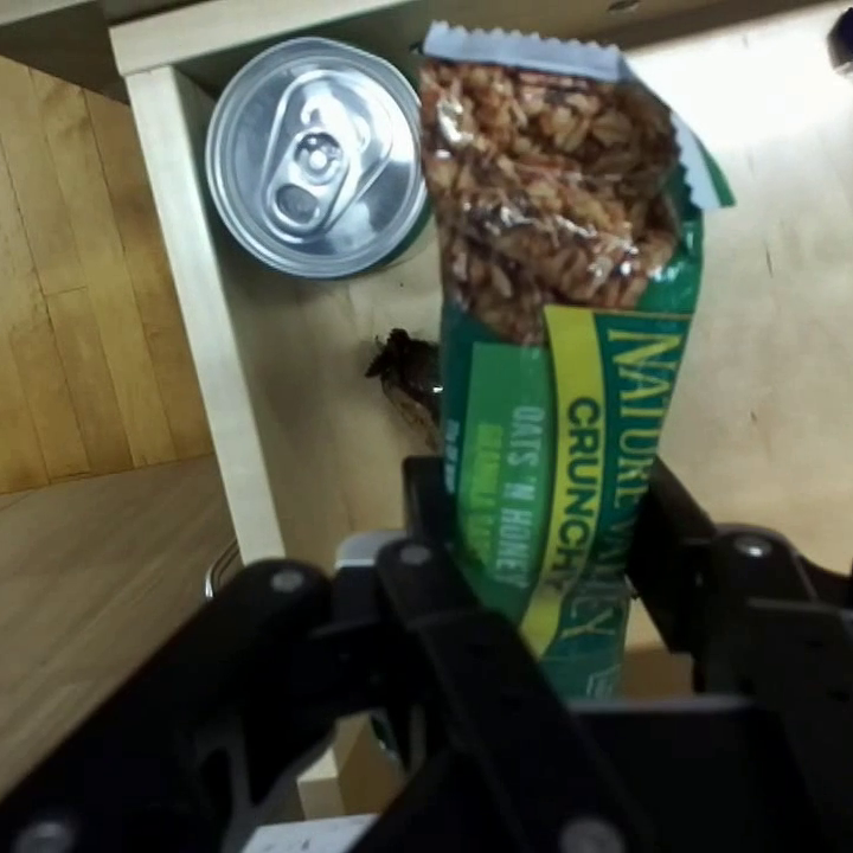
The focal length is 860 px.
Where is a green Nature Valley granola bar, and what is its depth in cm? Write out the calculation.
Pixel: (576, 181)
Endpoints: (442, 365), (684, 348)
Apparent size = sqrt((684 - 442)^2 + (365 - 348)^2) = 243 px
Actual size: about 3.8 cm
Distance from the camera = focal length * actual size / apparent size = 860 * 3.8 / 243 = 13.4 cm
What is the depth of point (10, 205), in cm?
104.9
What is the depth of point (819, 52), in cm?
27.8
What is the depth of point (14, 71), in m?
1.018
